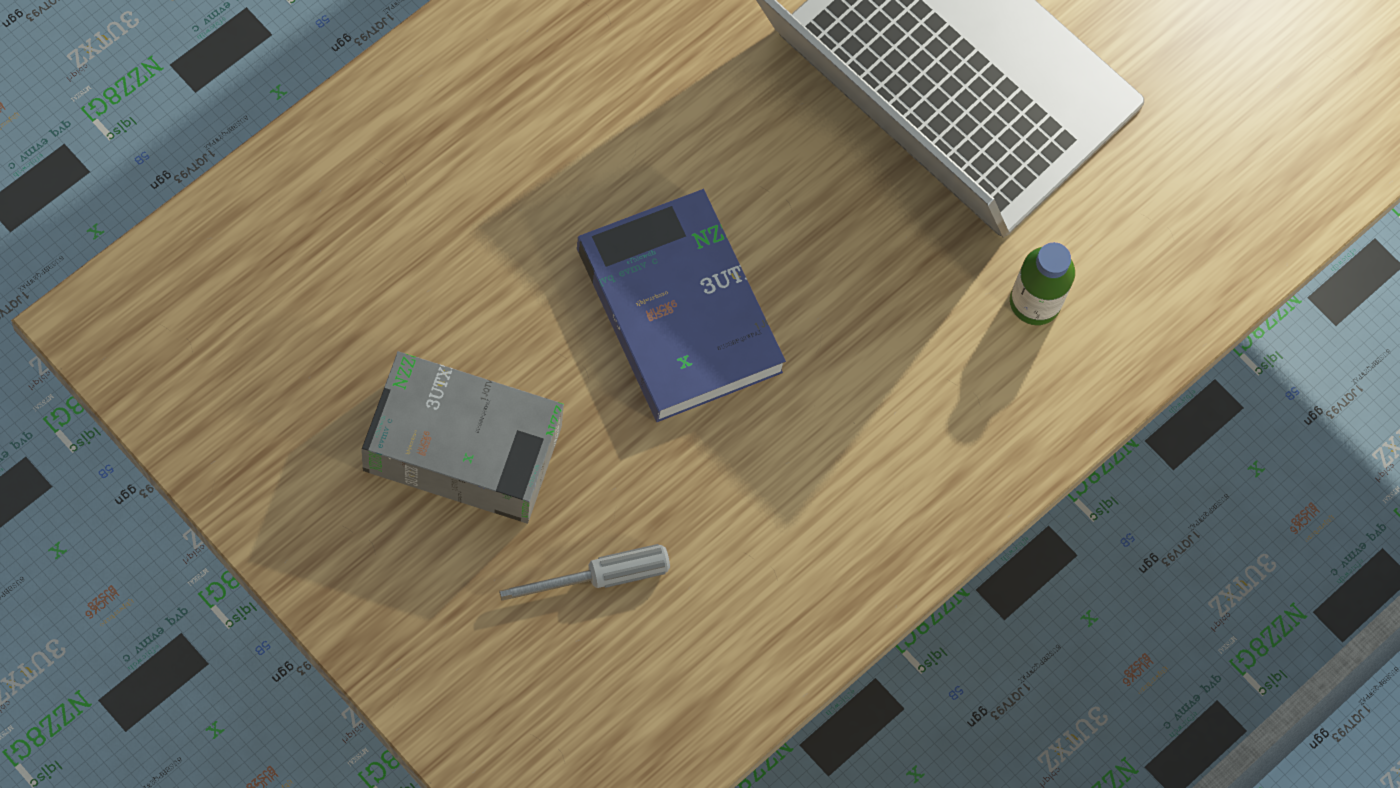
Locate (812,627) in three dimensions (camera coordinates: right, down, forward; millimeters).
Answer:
(101, 211, 3067)

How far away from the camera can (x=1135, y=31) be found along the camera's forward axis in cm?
330.0

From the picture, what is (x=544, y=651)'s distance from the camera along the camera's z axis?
3041 mm

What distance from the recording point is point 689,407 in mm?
3131

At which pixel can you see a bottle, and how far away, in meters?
[1042, 284], 3.109 meters

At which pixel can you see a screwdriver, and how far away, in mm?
(604,572), 3044 mm

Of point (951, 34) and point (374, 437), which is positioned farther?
point (951, 34)

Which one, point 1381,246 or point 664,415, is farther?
point 1381,246

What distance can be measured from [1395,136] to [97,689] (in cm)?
146.9

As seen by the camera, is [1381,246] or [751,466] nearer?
[751,466]

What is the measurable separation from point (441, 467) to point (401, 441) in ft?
0.142

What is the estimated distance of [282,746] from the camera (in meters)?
3.615

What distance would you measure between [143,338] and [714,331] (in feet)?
1.718

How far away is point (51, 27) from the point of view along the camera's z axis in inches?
153.00

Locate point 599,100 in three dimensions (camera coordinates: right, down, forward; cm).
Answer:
(-9.6, -27.9, 323.3)

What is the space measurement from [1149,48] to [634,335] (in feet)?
1.956

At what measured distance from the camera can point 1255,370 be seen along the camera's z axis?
3846 millimetres

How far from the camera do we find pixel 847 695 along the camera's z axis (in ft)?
12.070

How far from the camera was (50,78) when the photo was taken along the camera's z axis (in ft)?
12.677
